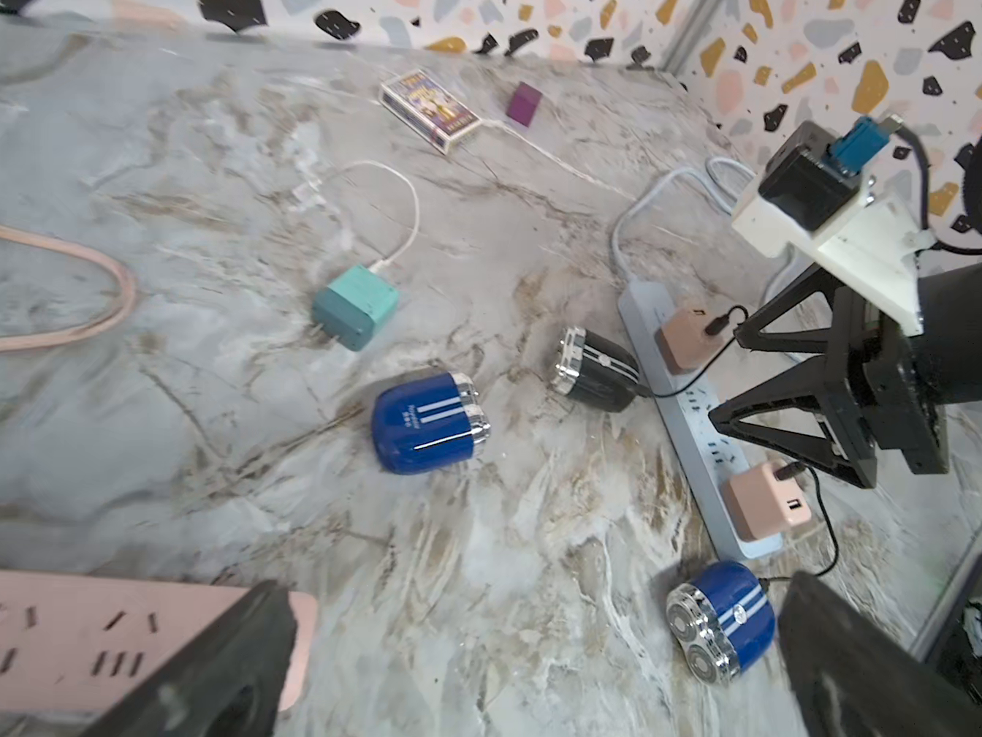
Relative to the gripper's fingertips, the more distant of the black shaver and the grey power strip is the grey power strip.
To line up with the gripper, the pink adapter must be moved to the left in this image.
